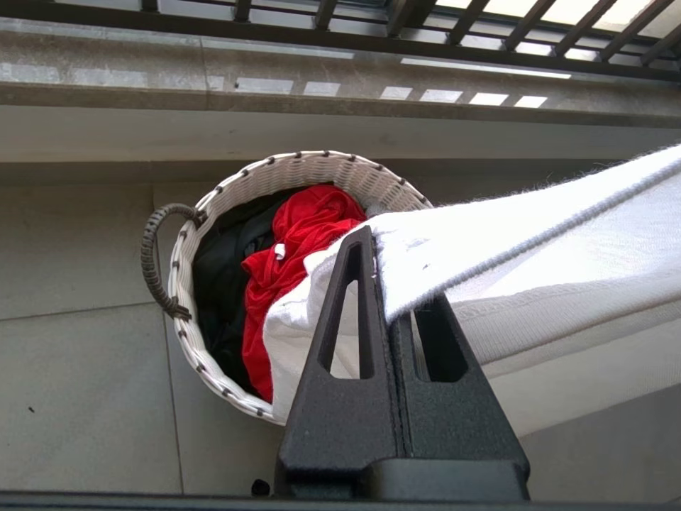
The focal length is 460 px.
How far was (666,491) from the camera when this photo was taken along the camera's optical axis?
4.115 feet

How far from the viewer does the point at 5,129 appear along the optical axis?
30.50 inches

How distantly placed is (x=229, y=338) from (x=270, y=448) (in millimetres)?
379

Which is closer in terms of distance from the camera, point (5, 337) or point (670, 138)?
point (5, 337)

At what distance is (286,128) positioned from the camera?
0.95 m

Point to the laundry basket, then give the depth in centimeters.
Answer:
(186, 311), 57.1 centimeters

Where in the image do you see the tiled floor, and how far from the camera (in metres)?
(24, 397), 0.794 metres

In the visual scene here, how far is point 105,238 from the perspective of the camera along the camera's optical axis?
37.51 inches

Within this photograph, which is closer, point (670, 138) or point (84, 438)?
point (84, 438)

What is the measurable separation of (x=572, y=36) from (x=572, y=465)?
1047 millimetres

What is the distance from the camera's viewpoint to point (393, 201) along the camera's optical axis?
78.6cm

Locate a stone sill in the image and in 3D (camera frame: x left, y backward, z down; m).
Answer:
(308, 77), at (0.062, -0.881, -0.337)

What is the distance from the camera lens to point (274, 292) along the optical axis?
616 mm

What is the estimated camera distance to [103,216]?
3.185ft

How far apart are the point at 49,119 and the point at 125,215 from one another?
26.0 centimetres

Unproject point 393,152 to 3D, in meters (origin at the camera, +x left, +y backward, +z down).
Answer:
(-0.128, -1.136, -0.252)

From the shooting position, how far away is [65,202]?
0.95 metres

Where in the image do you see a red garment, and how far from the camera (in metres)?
[294, 241], 0.650 metres

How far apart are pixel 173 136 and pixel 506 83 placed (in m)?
0.76

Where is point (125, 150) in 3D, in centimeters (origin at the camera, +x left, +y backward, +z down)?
(42.5, -90.6, -20.7)
